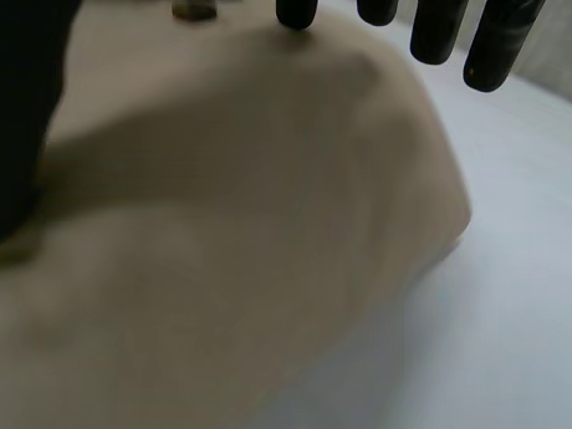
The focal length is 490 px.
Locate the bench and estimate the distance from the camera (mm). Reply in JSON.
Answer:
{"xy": [558, 315], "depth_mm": 245}

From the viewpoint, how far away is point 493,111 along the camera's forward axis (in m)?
0.488

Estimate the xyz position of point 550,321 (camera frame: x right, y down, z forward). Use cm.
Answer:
(12.8, 5.2, 23.8)

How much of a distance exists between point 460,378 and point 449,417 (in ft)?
0.067

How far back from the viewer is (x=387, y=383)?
0.611 feet

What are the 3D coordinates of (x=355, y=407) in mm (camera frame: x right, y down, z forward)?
(24, 68, 175)

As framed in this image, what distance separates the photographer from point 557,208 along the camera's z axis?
34.2cm

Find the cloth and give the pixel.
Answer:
[236, 215]

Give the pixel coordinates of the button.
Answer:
(194, 11)

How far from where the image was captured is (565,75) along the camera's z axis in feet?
1.850

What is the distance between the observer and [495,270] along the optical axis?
261mm

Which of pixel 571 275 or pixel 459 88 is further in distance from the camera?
pixel 459 88

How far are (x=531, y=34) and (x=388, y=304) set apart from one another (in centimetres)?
50.1

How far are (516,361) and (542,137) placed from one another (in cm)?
31.9

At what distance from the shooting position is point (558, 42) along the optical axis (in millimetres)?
558

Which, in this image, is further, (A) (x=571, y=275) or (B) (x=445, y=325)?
(A) (x=571, y=275)

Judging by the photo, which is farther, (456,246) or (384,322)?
(456,246)

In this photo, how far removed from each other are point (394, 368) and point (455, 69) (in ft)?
1.594

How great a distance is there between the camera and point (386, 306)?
0.716 ft

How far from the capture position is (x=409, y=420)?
17.5cm
